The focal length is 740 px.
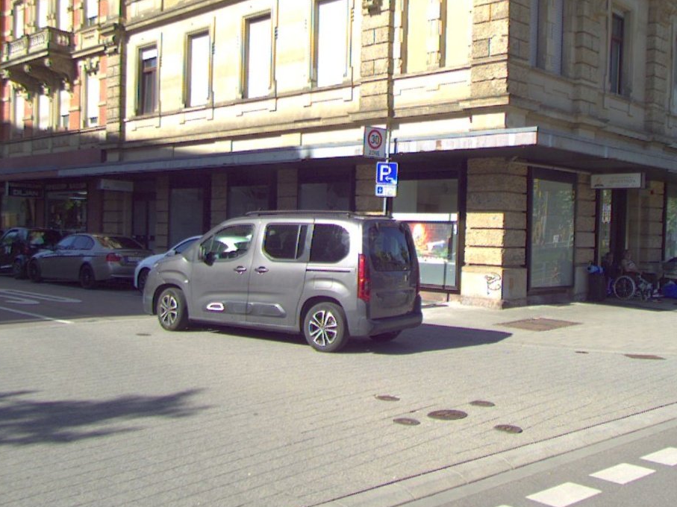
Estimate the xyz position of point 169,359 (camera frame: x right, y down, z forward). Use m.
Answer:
(-1.99, 1.19, 8.67)

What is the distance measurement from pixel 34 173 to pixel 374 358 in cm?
2090

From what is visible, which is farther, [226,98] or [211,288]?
[226,98]

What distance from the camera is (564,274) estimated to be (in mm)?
17535

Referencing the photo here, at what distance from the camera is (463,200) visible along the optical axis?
16.2 meters

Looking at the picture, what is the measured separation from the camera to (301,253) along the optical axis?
9.86 m

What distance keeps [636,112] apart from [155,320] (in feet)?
47.3

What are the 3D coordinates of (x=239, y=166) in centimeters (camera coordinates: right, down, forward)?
(-266, -224, 1979)

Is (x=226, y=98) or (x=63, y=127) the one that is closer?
(x=226, y=98)

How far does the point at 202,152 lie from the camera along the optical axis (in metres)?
22.8

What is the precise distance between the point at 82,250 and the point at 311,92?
722 centimetres

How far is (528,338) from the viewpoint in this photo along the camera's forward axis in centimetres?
1168

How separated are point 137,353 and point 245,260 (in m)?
2.15

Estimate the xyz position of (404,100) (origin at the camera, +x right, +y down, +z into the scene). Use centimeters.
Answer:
(155, -351, 1758)

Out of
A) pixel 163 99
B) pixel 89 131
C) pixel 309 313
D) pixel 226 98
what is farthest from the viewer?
pixel 89 131

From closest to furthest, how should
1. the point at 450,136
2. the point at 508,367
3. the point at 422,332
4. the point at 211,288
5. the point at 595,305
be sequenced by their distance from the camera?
the point at 508,367 → the point at 211,288 → the point at 422,332 → the point at 450,136 → the point at 595,305

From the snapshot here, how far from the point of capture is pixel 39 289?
58.3 feet

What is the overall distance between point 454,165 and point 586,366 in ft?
25.6

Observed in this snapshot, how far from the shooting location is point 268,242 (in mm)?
10303

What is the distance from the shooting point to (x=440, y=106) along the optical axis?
16622 mm

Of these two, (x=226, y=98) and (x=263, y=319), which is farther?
(x=226, y=98)

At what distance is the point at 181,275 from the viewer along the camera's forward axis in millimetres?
11026

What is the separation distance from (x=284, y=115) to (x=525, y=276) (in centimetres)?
820
